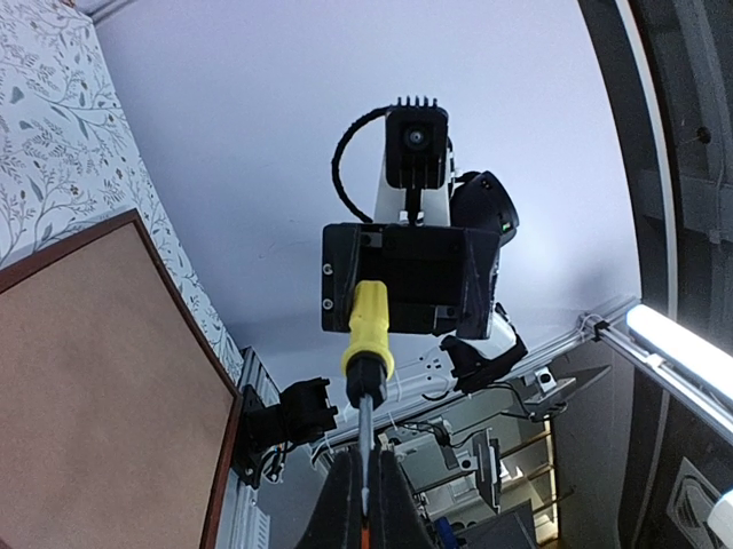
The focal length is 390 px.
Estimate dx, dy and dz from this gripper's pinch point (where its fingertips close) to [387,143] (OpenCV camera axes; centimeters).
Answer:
(1.4, -12.6, 12.7)

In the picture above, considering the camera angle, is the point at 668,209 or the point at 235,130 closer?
the point at 235,130

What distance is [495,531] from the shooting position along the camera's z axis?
118.73 inches

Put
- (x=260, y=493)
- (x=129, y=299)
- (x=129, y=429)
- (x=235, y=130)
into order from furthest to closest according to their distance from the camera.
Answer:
(x=235, y=130) → (x=260, y=493) → (x=129, y=299) → (x=129, y=429)

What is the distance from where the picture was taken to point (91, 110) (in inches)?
17.08

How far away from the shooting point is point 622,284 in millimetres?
839

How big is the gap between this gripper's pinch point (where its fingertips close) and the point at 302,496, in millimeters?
676

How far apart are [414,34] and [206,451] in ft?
2.402

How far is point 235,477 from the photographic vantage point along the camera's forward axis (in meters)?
0.462

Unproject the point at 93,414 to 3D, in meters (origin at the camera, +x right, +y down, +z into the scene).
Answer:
(-0.233, 0.126, 0.267)

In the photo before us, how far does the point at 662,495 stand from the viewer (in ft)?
8.072

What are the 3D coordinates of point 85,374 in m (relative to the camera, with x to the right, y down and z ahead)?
(-0.247, 0.094, 0.279)

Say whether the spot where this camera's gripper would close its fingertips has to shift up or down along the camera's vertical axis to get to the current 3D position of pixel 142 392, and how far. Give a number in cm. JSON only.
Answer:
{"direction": "down", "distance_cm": 7.8}

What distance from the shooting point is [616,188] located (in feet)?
2.491

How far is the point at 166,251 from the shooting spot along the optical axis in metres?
0.558

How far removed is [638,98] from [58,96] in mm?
2686

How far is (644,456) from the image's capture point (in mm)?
2728

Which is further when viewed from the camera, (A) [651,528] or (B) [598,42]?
(A) [651,528]

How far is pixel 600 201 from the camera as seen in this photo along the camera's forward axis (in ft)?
2.504

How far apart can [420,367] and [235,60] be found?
0.597m

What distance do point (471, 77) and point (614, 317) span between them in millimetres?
654

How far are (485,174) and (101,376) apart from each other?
0.389 metres

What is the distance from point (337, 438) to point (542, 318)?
0.544 meters

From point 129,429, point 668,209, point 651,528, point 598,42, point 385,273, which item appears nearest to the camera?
point 385,273

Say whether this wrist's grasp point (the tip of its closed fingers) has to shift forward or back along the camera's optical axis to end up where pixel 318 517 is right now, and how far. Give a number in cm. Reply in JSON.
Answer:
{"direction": "back", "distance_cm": 3.0}

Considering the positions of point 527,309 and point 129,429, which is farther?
point 527,309

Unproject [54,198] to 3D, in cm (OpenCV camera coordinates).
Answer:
(-32.6, -7.5, 31.9)
